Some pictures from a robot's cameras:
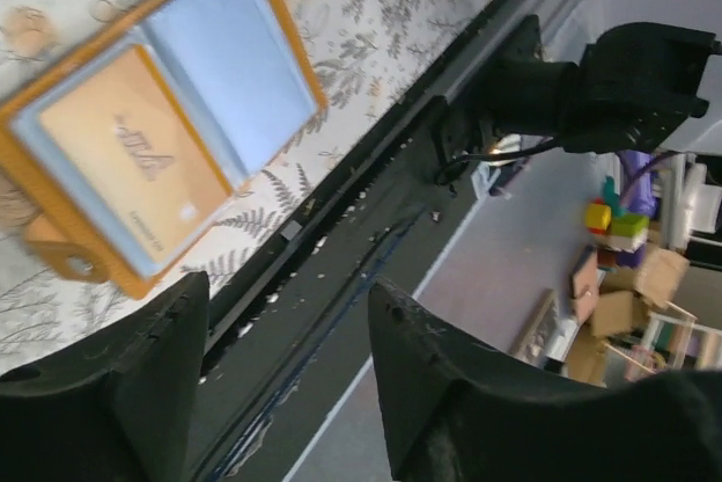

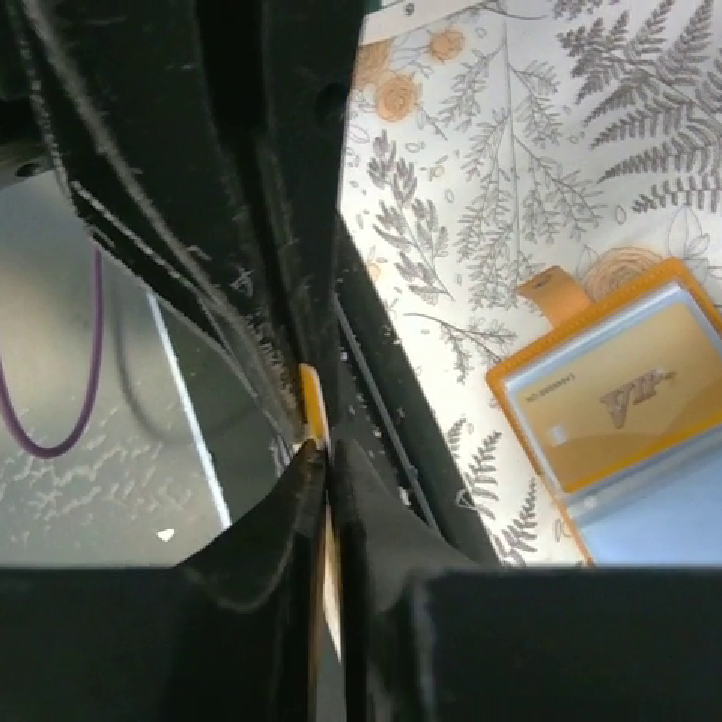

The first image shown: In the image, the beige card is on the left.
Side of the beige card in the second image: right.
